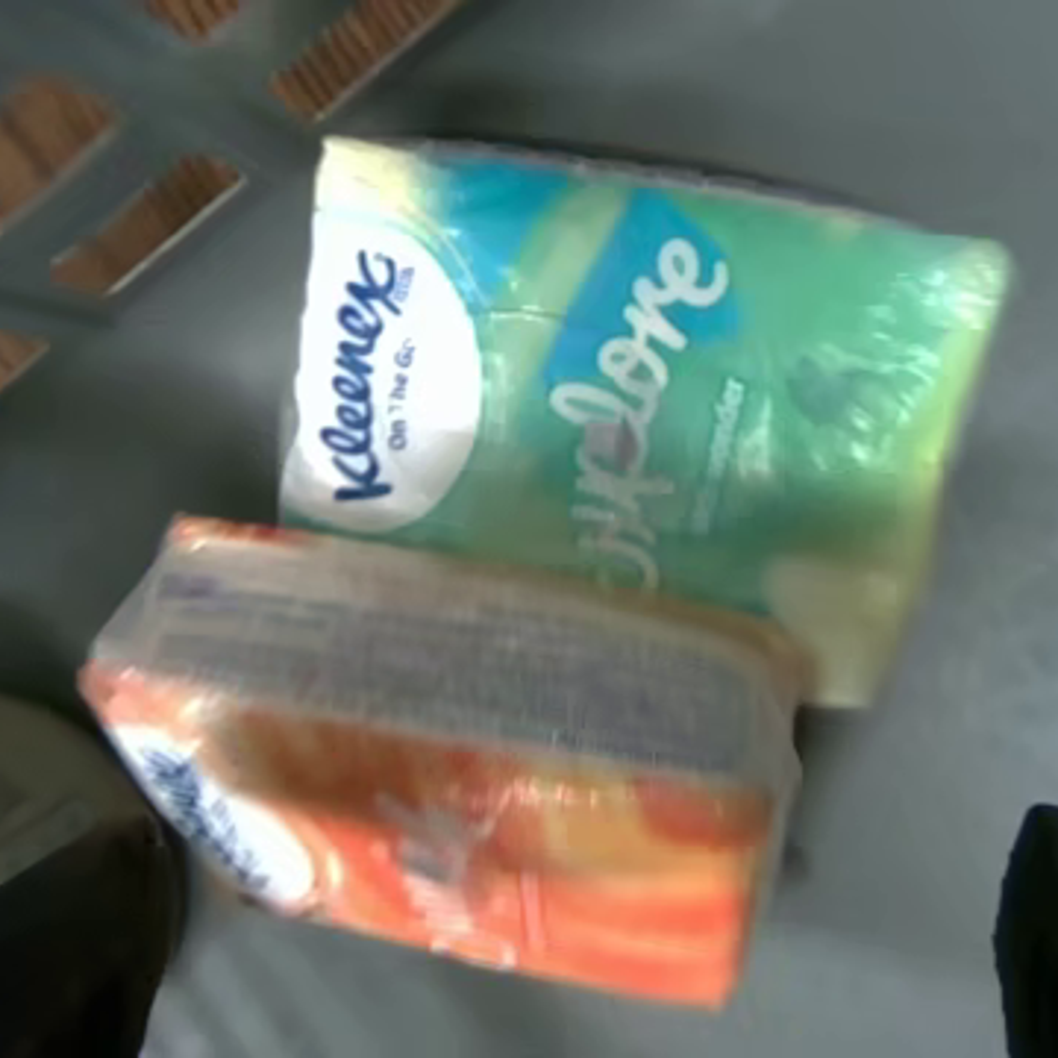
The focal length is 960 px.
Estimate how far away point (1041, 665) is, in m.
0.123
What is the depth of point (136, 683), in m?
0.103
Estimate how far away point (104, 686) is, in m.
0.105
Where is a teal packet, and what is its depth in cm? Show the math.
Pixel: (642, 362)
Edge pixels: (302, 331), (942, 482)
Span in the image = √((942 − 302)² + (482 − 331)²) = 658 px
Actual span ≈ 7.4 cm
Depth = focal length × actual span ÷ span in the image = 960 × 7.4 ÷ 658 = 10.8 cm
